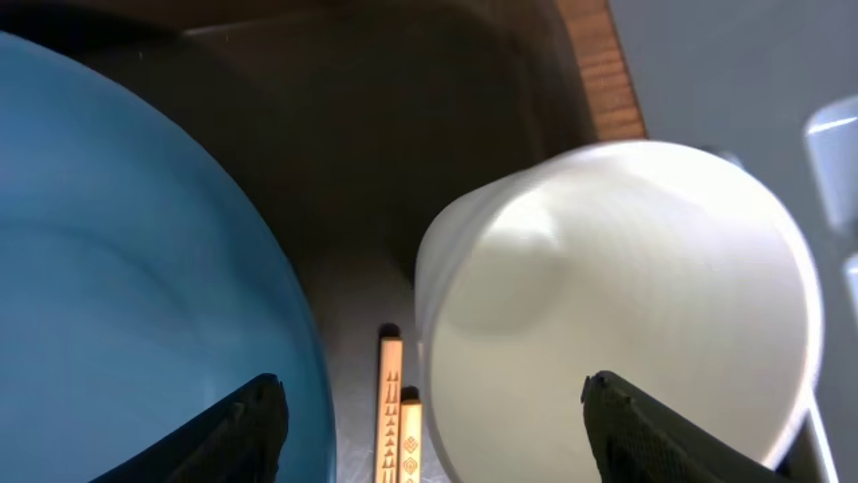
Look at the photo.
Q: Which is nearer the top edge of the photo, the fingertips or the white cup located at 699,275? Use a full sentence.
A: The white cup located at 699,275 is nearer the top of the photo than the fingertips.
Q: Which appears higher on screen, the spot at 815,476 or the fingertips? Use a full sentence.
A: In the picture, the fingertips appear higher than the spot at 815,476.
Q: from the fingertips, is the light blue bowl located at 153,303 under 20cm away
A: Yes
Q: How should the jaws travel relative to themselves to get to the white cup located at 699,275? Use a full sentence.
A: Along the gripper's own axes, the white cup located at 699,275 is offset from the fingertips by 6.5cm to the right, 1.9cm up and 2.0cm forward.
